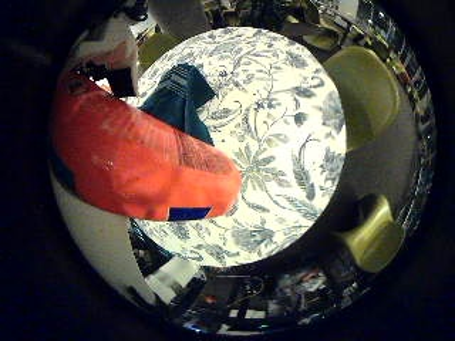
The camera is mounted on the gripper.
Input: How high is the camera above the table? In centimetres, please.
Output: It's 21.4 cm up.
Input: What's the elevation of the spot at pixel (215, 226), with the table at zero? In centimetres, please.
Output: Its height is 0.0 cm.
